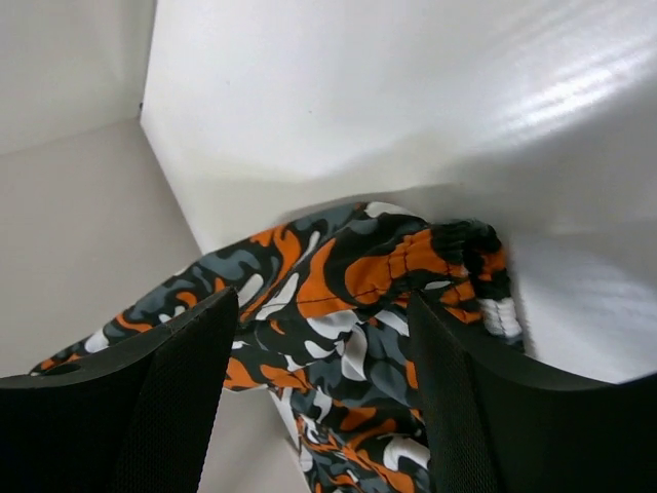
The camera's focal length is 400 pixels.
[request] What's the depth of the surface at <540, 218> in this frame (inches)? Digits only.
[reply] 5.6
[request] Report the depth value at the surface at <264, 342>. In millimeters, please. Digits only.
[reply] 249
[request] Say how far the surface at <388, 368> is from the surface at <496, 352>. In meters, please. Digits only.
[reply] 0.160
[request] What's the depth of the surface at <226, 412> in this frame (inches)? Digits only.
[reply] 33.4
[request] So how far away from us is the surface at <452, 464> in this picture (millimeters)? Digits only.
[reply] 92
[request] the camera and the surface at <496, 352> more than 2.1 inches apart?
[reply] Yes
